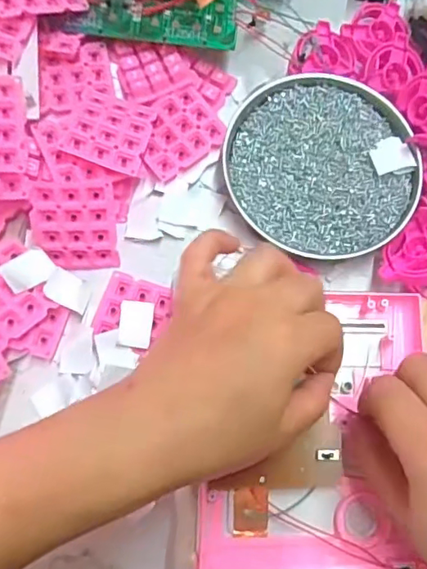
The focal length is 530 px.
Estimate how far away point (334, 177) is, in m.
0.366
